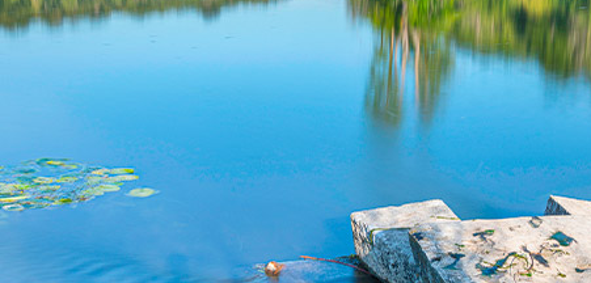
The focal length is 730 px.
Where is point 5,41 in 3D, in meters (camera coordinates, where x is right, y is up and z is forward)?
(-7.08, 2.46, 17.92)

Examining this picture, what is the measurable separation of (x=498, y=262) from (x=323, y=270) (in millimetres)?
1401

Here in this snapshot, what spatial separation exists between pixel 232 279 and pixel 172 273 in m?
0.45

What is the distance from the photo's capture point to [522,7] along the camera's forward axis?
25127 millimetres

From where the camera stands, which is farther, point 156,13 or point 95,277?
point 156,13

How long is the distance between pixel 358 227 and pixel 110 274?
175 cm

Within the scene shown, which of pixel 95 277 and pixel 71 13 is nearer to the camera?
pixel 95 277

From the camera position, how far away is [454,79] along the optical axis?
39.8ft

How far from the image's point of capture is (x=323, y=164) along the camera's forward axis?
25.0 feet

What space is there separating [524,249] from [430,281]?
1.90 feet

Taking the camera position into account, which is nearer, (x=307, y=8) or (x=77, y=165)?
(x=77, y=165)

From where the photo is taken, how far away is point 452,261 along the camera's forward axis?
13.4 feet

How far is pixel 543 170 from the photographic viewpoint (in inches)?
287

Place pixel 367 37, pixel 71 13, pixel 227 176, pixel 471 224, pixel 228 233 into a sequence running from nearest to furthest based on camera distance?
pixel 471 224
pixel 228 233
pixel 227 176
pixel 367 37
pixel 71 13

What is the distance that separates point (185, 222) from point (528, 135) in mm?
4527

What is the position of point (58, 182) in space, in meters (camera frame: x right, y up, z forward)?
(-2.25, -0.39, 6.99)

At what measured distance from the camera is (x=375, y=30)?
1956cm

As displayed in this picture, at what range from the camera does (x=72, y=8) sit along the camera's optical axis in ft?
87.4

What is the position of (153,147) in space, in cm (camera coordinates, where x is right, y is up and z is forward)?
(-161, -6, 836)

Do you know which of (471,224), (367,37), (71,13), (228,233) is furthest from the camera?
(71,13)

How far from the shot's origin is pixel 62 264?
17.2 feet

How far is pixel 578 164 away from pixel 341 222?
2.95 m

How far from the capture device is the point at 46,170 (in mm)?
7364
